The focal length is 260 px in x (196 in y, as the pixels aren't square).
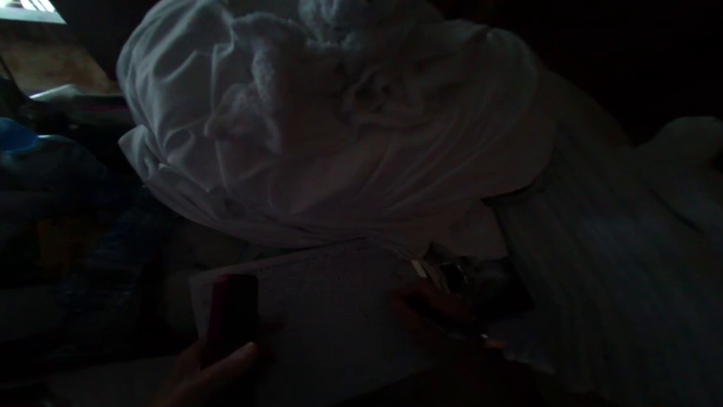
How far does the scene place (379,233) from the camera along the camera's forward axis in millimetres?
342

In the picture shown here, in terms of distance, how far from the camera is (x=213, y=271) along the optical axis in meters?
0.29

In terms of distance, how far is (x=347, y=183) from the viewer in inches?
7.91

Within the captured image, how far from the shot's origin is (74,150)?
0.23 metres

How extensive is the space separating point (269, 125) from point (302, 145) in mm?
37

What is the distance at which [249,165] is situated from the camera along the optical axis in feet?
0.54

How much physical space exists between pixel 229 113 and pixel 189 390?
0.26 metres

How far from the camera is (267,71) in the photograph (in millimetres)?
149

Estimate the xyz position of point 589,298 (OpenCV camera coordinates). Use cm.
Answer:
(27.1, 15.4, 33.6)

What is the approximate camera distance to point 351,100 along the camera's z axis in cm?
19.5

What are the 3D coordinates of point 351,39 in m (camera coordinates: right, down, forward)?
(-0.009, -0.151, 0.188)

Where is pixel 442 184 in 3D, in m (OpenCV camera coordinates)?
(0.071, -0.022, 0.245)

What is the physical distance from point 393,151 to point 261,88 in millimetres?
104

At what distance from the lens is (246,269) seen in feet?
1.00

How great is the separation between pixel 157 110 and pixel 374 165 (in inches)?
6.08

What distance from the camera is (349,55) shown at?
19.1 centimetres
